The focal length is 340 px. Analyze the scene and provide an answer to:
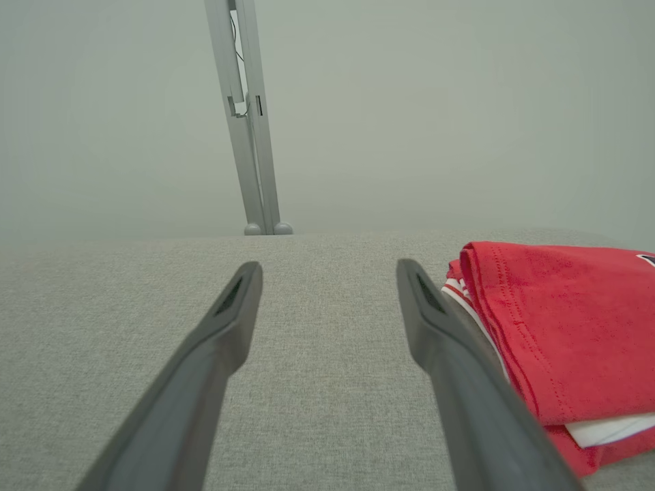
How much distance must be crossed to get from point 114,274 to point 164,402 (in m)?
0.362

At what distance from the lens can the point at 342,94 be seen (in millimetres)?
611

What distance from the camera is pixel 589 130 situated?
0.629 m

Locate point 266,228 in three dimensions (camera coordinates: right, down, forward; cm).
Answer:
(-13.9, -3.9, 76.2)

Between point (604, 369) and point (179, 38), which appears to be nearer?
point (604, 369)

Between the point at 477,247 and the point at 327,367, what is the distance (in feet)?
0.458

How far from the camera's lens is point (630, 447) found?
17.9 centimetres

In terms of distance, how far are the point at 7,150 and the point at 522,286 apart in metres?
0.966

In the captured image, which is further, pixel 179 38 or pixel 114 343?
pixel 179 38

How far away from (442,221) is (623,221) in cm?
38.7

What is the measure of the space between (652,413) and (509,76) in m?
0.579

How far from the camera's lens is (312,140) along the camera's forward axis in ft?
2.148

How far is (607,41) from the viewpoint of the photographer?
1.815 feet

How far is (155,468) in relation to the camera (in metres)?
0.055

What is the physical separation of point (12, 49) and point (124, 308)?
0.643 meters

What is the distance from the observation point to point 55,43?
1.875 feet

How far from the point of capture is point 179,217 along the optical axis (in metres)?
0.746

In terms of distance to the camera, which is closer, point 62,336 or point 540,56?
point 62,336

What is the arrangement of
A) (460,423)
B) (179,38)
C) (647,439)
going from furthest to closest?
(179,38) → (647,439) → (460,423)

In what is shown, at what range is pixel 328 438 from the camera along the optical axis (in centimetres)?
20.3

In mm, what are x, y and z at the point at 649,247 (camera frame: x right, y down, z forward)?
(718, 4, 746)

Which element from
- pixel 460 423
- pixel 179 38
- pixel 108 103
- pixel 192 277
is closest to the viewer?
pixel 460 423

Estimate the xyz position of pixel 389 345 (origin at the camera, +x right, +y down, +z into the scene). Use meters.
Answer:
(0.048, 0.077, 0.262)
